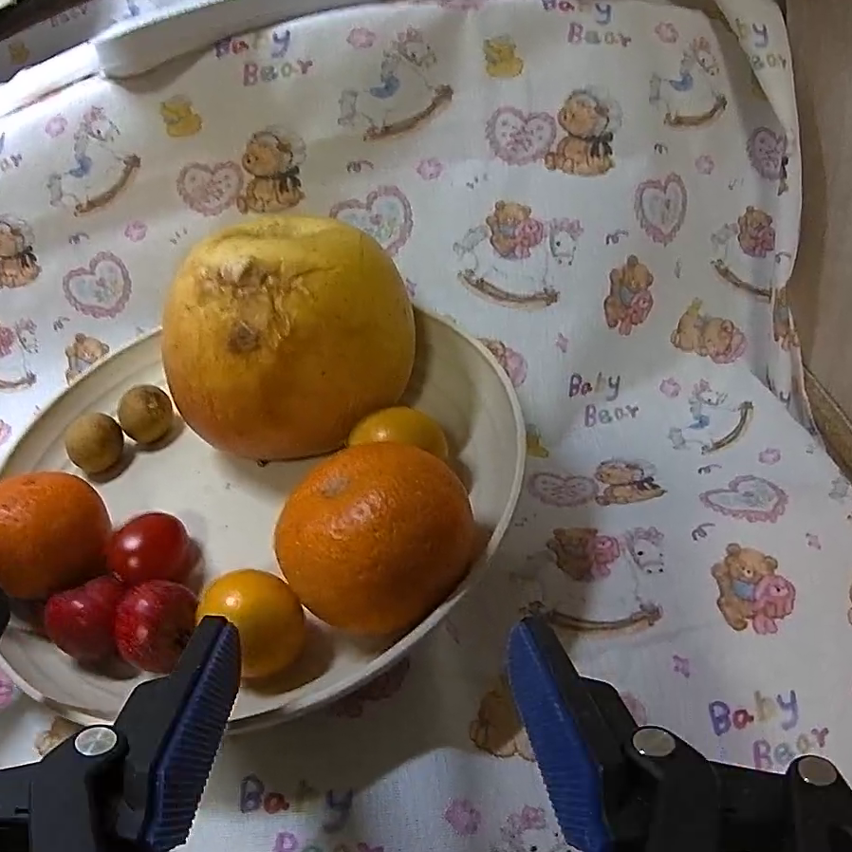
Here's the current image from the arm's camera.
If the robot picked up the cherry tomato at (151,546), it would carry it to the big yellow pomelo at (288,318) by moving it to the right in the frame.
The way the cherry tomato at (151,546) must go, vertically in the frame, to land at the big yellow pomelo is up.
